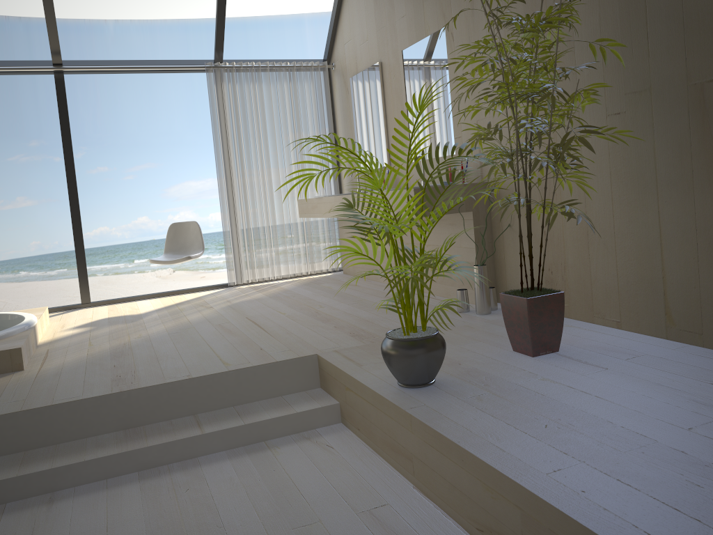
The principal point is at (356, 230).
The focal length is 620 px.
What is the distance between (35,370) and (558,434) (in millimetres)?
2709

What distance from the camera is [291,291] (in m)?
5.26

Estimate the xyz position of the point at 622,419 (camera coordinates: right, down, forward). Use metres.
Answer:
(0.83, 0.59, 1.91)

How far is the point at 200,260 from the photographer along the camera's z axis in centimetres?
1572

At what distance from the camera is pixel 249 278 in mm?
5860

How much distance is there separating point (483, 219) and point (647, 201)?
1.22 metres

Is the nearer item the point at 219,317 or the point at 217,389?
the point at 217,389

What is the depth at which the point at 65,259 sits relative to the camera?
14.6 meters

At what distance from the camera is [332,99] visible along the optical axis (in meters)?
6.23

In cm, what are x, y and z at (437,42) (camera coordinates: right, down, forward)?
(56, -131, 428)

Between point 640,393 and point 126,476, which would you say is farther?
point 126,476

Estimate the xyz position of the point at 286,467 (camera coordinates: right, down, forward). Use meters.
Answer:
(-0.27, 0.93, 2.41)

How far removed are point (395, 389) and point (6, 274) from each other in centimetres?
1412

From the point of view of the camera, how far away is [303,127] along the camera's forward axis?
6045 mm

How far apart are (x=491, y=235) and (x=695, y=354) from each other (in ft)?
5.17

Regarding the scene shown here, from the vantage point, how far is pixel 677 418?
1.89 metres

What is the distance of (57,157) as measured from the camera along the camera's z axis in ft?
47.6

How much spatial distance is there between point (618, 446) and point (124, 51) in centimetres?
1560

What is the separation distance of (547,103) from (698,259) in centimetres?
90

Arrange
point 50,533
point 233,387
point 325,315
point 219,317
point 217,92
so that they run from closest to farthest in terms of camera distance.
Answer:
point 50,533 → point 233,387 → point 325,315 → point 219,317 → point 217,92

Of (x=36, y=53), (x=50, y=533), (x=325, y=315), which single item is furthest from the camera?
(x=36, y=53)

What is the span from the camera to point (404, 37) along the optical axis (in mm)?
4710

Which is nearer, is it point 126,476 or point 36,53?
point 126,476
